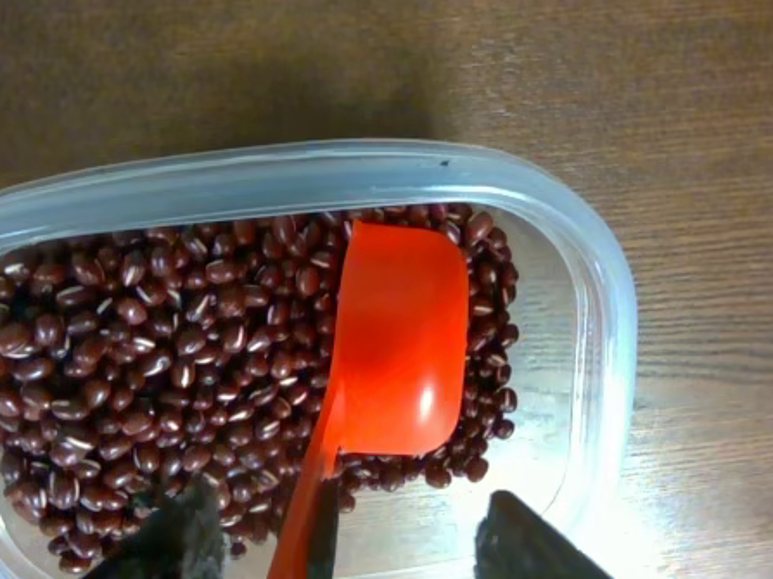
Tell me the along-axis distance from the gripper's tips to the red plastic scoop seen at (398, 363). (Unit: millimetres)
The red plastic scoop seen at (398, 363) is 27 mm ahead.
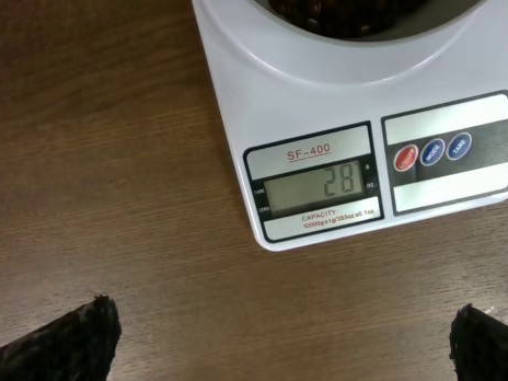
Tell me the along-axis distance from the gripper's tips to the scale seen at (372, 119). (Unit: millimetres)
The scale seen at (372, 119) is 111 mm ahead.
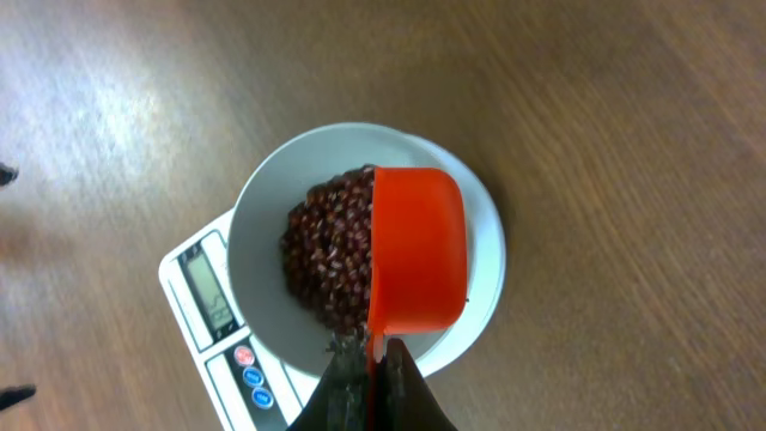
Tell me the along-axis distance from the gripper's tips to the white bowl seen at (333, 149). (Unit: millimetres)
The white bowl seen at (333, 149) is 129 mm ahead.
